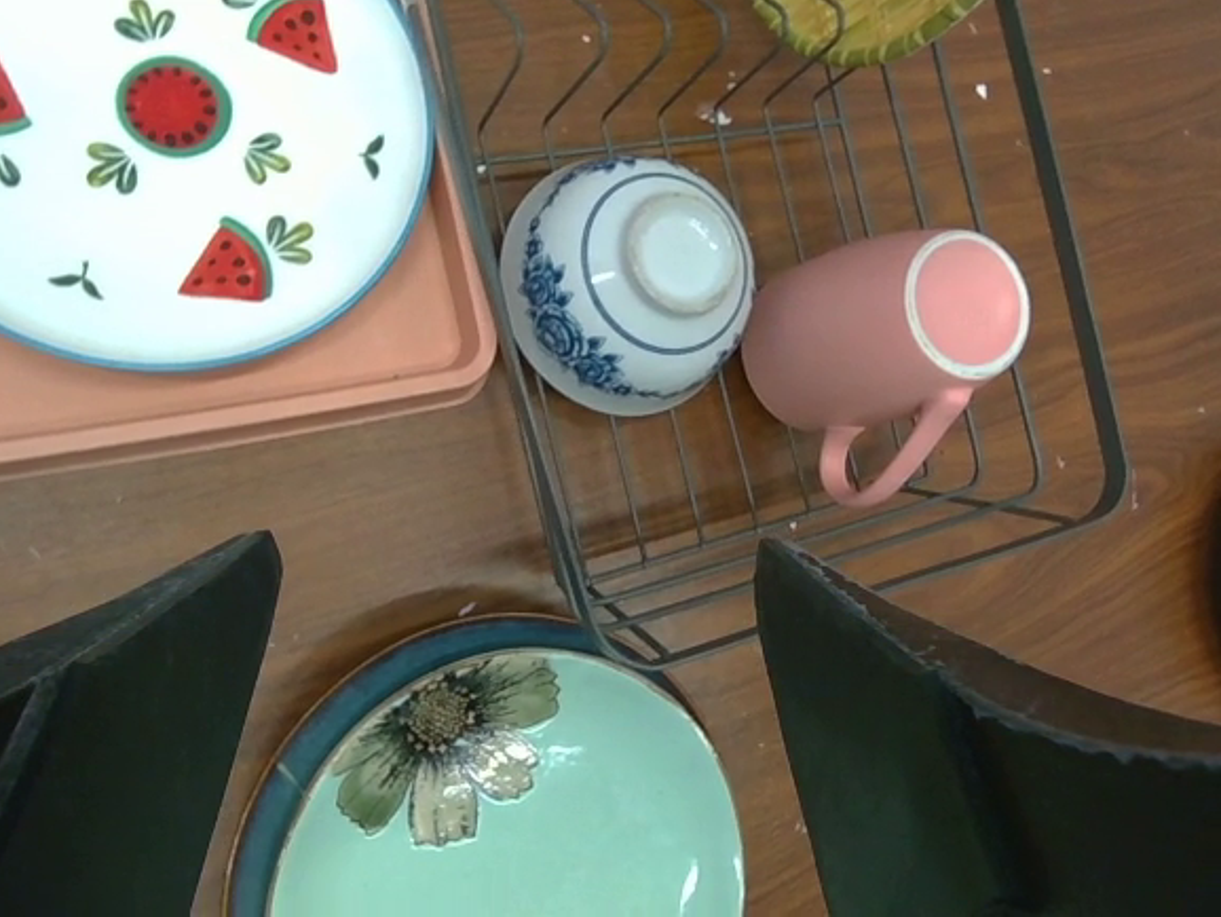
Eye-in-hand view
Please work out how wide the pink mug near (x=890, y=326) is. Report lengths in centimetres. around 8.4 centimetres
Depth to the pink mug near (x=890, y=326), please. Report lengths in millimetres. around 309 millimetres
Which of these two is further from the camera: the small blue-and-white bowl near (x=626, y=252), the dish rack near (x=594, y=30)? the dish rack
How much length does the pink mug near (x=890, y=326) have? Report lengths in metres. around 0.117 metres
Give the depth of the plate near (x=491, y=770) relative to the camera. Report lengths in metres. around 0.345 metres
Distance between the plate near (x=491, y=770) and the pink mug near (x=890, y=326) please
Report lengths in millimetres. around 241 millimetres
